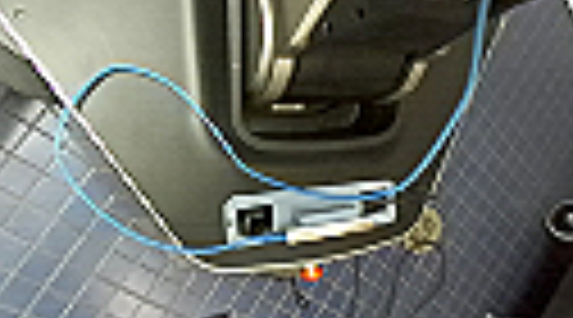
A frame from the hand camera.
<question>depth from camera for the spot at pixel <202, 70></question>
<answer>approx. 39.7 centimeters</answer>
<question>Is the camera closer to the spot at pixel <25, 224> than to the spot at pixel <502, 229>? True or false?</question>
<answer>true</answer>
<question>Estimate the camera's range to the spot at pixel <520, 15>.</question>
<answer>approx. 107.2 centimeters</answer>
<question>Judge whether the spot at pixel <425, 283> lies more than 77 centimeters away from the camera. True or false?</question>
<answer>true</answer>
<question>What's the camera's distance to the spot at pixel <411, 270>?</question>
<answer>approx. 100.4 centimeters</answer>
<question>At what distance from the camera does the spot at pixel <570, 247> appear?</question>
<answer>approx. 126.9 centimeters</answer>
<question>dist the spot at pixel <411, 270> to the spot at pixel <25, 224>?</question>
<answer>approx. 83.1 centimeters</answer>
